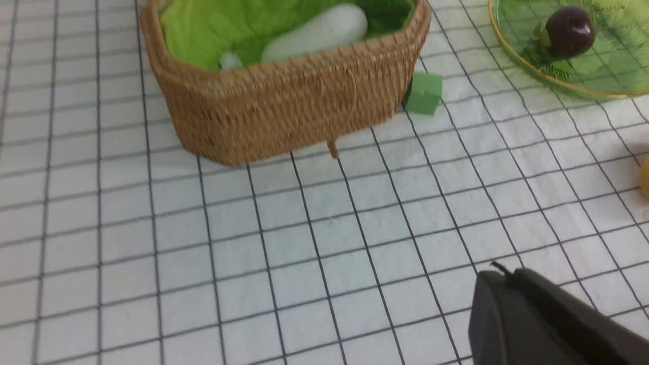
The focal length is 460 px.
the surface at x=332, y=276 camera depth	43.8 cm.
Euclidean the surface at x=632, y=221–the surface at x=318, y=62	37.5 cm.
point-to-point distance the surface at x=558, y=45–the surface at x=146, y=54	50.7 cm.
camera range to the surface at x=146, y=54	57.0 cm.
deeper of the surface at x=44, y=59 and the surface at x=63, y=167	The surface at x=44, y=59.
